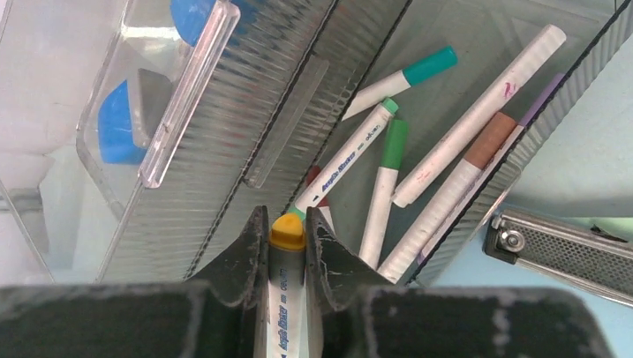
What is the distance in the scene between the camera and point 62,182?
24.1 cm

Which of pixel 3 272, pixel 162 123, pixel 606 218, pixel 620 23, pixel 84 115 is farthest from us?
pixel 3 272

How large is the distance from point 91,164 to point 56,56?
76 millimetres

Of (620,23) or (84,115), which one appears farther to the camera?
(84,115)

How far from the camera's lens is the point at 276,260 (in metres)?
0.096

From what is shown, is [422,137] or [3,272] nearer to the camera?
[422,137]

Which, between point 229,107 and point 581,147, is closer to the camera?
point 229,107

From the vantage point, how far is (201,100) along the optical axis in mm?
134

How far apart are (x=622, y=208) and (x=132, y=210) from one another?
222 mm

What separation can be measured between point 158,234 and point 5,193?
0.117 m

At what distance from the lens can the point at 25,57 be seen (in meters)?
0.227

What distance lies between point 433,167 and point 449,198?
19 millimetres

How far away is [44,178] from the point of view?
23.4 cm

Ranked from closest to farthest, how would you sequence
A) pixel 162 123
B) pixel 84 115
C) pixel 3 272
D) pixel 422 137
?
pixel 162 123, pixel 422 137, pixel 84 115, pixel 3 272

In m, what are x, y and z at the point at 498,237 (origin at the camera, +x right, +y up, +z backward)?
(0.096, -0.031, -0.205)

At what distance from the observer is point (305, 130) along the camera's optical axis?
0.193m

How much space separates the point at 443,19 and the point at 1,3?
39.7 centimetres

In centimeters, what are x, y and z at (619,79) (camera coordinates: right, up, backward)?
(14.8, 4.9, -19.1)

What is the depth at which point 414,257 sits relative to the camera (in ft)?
0.735

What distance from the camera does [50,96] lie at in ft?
0.818

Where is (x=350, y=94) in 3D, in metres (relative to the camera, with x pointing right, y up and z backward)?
(0.018, 0.045, -0.203)

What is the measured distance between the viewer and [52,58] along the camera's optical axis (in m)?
0.239

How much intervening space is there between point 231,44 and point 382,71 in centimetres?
14.7
